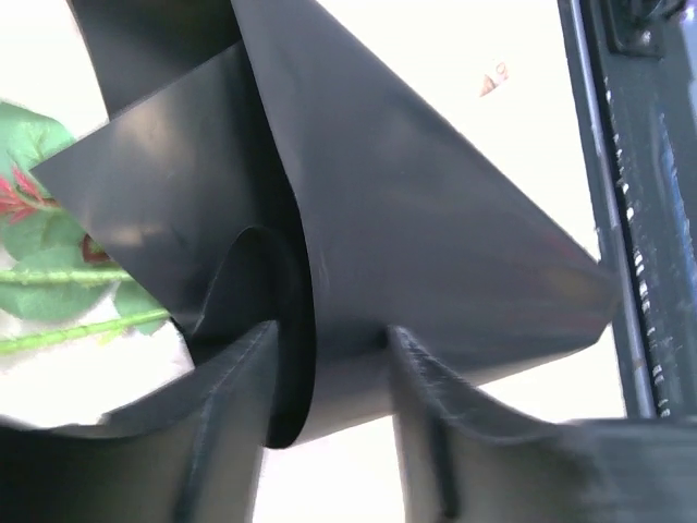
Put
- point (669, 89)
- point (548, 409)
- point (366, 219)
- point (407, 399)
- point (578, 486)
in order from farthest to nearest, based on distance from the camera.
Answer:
1. point (669, 89)
2. point (548, 409)
3. point (366, 219)
4. point (407, 399)
5. point (578, 486)

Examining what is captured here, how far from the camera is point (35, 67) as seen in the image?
0.756ft

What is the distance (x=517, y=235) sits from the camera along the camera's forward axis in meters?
0.220

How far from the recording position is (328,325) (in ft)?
0.489

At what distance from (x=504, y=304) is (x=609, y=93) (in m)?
0.306

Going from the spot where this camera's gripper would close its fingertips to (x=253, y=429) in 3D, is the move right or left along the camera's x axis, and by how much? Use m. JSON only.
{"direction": "left", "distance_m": 0.018}

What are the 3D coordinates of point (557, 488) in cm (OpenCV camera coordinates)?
(1.7, 1.9, 3.6)

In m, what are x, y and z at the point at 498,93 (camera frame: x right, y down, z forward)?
(0.117, -0.141, 0.347)

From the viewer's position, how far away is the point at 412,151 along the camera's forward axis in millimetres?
190

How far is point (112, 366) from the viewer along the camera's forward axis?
0.215 metres

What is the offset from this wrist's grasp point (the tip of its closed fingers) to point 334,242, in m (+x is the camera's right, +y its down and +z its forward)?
(0.001, -0.033, 0.009)

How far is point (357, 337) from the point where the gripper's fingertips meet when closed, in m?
0.012

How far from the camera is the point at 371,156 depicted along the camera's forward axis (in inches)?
6.88

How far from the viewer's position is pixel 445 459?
0.200 feet

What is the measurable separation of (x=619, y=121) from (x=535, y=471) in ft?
1.454

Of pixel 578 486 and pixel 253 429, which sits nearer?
pixel 578 486

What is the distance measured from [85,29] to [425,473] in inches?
10.94

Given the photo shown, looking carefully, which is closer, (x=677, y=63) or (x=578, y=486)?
(x=578, y=486)

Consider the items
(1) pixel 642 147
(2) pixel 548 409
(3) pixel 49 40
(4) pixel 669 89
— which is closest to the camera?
(3) pixel 49 40

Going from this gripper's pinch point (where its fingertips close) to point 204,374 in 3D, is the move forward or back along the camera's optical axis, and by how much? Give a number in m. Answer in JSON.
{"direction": "back", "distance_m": 0.051}

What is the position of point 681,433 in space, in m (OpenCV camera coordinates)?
(0.026, 0.013, 0.033)

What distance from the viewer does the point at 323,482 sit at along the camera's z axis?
24.0 cm

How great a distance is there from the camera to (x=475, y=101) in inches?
13.26

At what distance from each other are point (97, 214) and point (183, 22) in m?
0.124

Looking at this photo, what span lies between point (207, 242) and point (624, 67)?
1.406ft

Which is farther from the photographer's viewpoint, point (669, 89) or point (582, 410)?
point (669, 89)

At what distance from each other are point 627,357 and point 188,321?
33.6 centimetres
